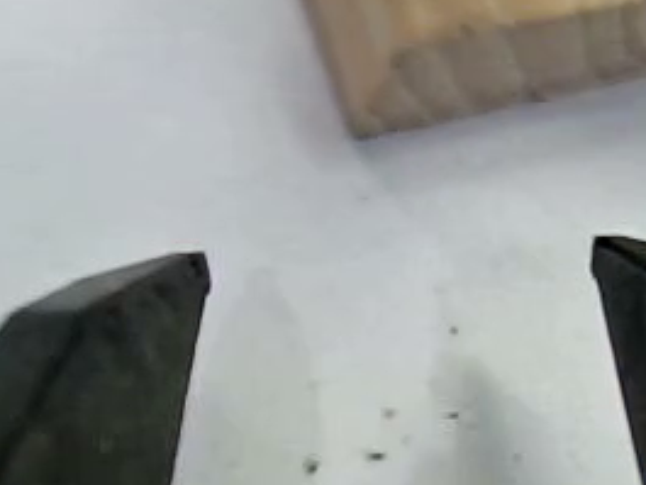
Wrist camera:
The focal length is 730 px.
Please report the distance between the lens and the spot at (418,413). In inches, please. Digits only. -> 4.7
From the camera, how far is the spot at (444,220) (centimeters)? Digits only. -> 13.3
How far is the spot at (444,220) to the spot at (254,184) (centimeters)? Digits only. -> 3.5
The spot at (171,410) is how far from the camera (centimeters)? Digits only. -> 8.9
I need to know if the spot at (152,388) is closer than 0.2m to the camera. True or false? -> true
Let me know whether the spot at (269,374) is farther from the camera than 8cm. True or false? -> true
